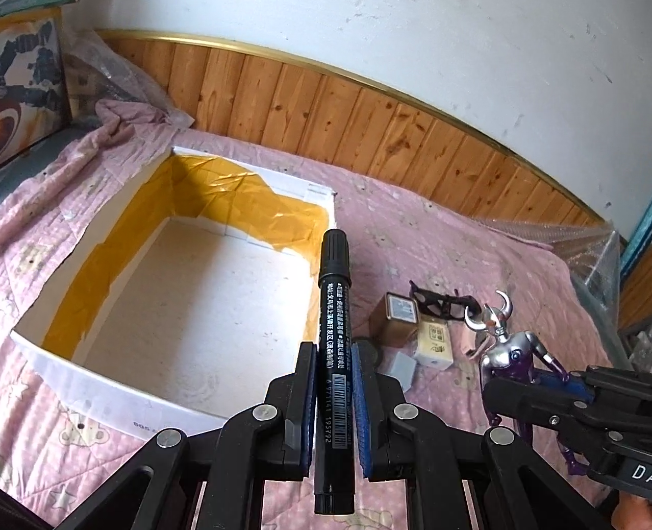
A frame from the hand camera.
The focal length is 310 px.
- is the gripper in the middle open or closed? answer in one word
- closed
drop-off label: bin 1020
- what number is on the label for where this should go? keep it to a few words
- bin 1020
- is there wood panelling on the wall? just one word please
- yes
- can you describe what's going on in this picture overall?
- a black gripper is holding a black marker upright above a bed or similar surface covered with a pink quilted cloth. an open white box with yellow-orange tape inside sits to the left, and some small boxes, dark glasses and a shiny horned figurine are on the right. behind it all there's a wood-panelled strip below a plain pale wall.
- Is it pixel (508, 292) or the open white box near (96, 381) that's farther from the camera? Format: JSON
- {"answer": "pixel (508, 292)"}
